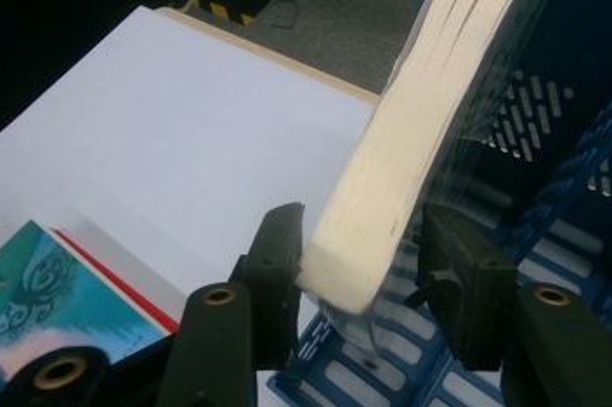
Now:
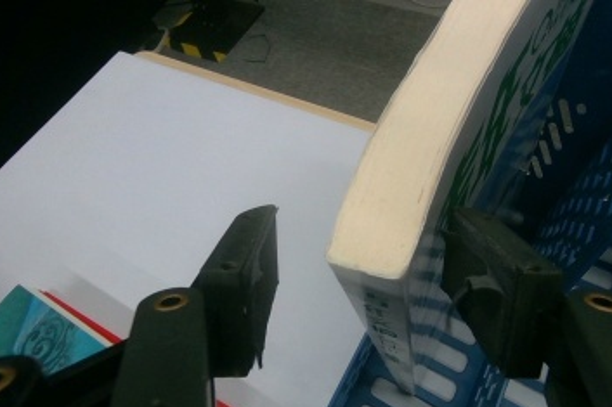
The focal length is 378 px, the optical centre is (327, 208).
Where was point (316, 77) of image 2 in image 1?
[341, 47]
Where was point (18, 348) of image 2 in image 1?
[27, 276]
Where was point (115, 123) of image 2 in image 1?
[130, 77]
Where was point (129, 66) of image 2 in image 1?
[148, 22]
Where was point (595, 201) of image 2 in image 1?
[560, 183]
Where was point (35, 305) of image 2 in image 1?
[44, 239]
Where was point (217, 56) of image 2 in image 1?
[244, 18]
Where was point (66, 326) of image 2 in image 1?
[70, 260]
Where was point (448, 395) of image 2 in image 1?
[412, 359]
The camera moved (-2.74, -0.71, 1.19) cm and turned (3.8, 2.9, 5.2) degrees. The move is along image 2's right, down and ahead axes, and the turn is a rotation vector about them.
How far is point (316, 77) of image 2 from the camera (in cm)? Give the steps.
Match in image 1: (341, 47)
Lens distortion: small
Corrected for the turn = (341, 47) rotated by (-3.8, -2.9, -5.2) degrees = (309, 76)
Shift in x = 309 - 316 = -7 px, too small to triangulate
Depth by eye ≈ 134.8 cm
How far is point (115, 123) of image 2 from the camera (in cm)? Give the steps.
Match in image 1: (130, 77)
Lens distortion: small
Corrected for the turn = (130, 77) rotated by (-3.8, -2.9, -5.2) degrees = (99, 120)
Shift in x = 99 - 115 = -16 px
Pixels from centre = 99 - 327 = -228 px
Depth = (focal length · move right - pixels from centre · move ahead) / shift = (378 · (-2.74) - (-228) · 1.19) / (-16) = (-1035.72 - (-271.32)) / (-16) = -764.4 / (-16) = 47.8 cm
